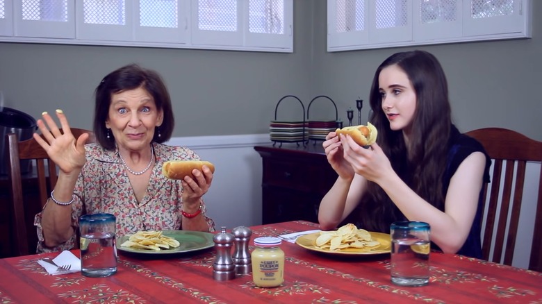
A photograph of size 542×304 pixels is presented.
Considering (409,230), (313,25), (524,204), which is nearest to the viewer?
(409,230)

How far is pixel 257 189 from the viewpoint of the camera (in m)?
3.99

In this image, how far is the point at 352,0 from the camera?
3.82 meters

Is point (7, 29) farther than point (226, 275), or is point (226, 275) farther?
point (7, 29)

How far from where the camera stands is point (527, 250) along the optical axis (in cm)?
294

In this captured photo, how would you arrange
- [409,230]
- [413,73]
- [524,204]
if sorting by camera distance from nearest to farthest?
[409,230] → [413,73] → [524,204]

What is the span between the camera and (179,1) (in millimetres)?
3596

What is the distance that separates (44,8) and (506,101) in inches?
89.3

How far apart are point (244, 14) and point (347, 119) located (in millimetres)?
871

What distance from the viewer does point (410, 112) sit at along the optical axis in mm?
1956

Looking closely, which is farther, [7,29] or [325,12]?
[325,12]

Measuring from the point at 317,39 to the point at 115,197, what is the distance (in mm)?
2372

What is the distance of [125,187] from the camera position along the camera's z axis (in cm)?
208

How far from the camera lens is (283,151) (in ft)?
11.5

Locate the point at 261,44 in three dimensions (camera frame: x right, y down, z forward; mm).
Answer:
(-57, -650, 3926)

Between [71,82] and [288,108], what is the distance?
1383 mm

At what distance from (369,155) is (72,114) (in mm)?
2072

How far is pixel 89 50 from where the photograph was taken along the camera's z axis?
334 cm

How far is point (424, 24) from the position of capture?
132 inches

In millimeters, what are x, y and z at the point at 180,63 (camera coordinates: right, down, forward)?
(-511, -499, 3650)

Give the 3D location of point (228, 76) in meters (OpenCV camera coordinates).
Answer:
(-0.25, -0.45, 3.84)

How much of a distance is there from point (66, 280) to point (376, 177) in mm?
833

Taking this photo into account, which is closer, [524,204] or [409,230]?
[409,230]
